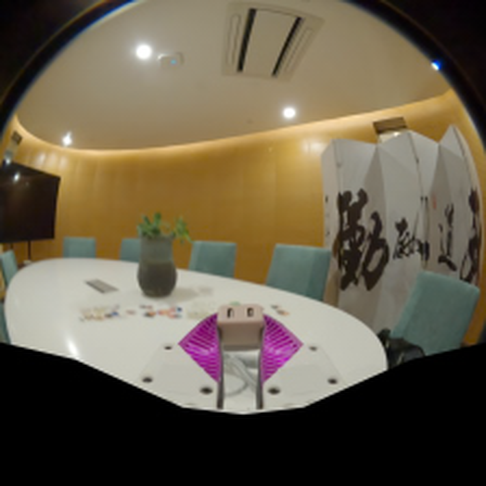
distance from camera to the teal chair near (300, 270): 51 inches
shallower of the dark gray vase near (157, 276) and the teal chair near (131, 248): The dark gray vase
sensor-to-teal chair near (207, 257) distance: 72 inches
